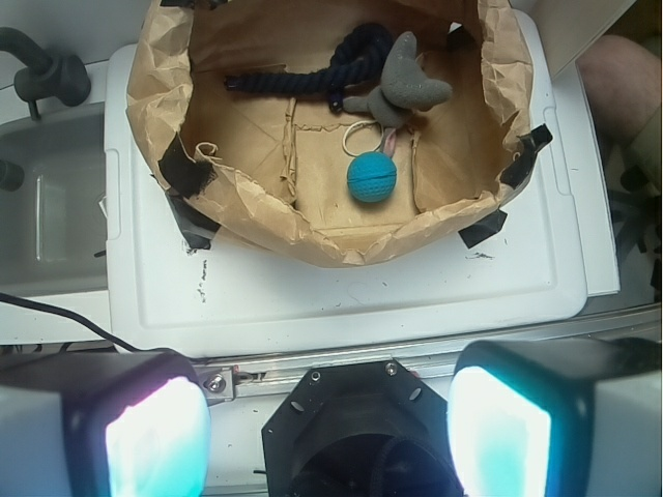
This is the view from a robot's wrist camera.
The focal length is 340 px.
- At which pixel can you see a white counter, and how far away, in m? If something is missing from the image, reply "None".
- (x=363, y=295), 0.29 m
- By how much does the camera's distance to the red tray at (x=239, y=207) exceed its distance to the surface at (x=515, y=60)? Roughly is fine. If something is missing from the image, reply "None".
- None
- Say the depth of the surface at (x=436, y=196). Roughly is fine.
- 0.29 m
